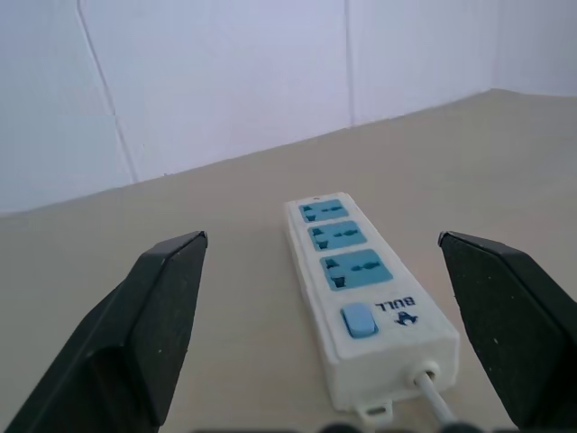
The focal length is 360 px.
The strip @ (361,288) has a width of 0.06 metres.
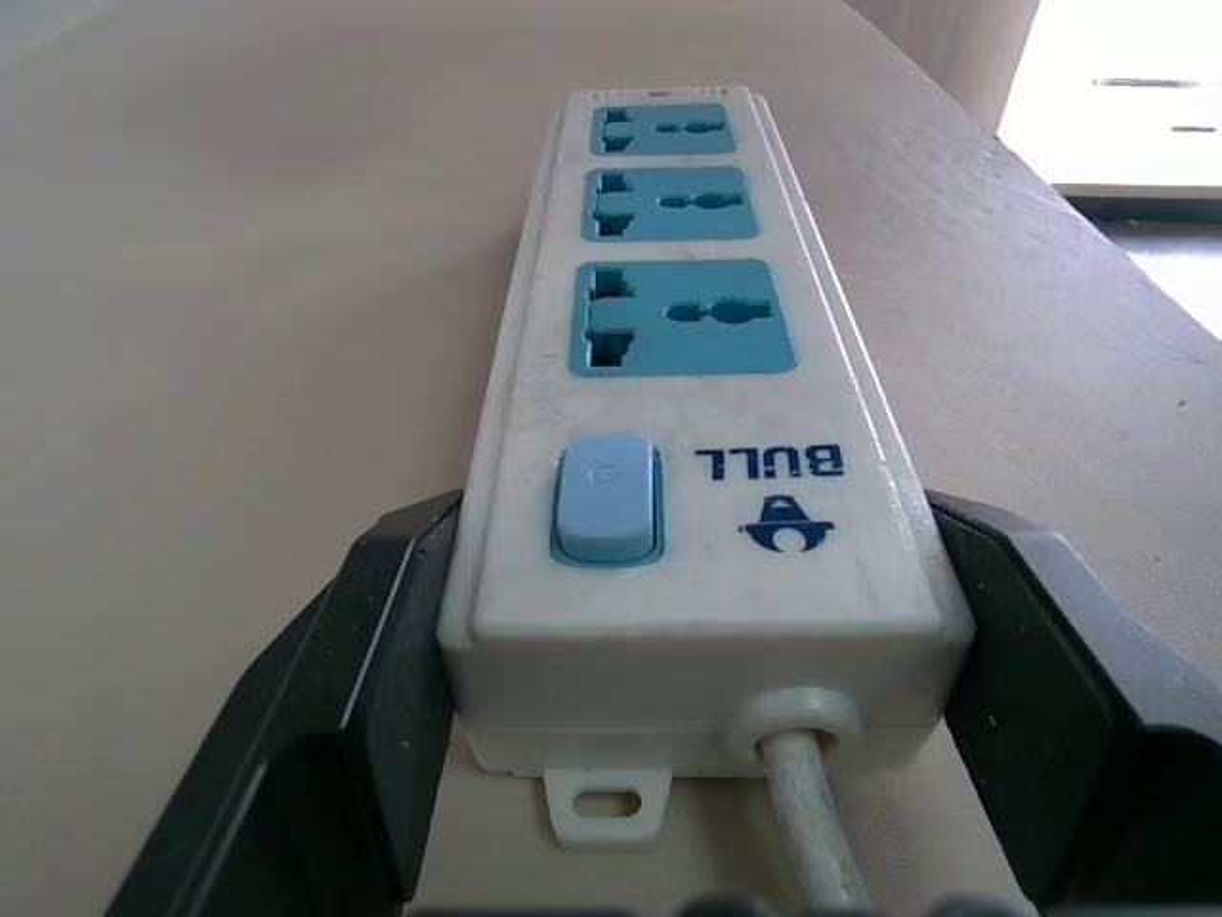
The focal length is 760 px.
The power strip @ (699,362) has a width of 0.06 metres.
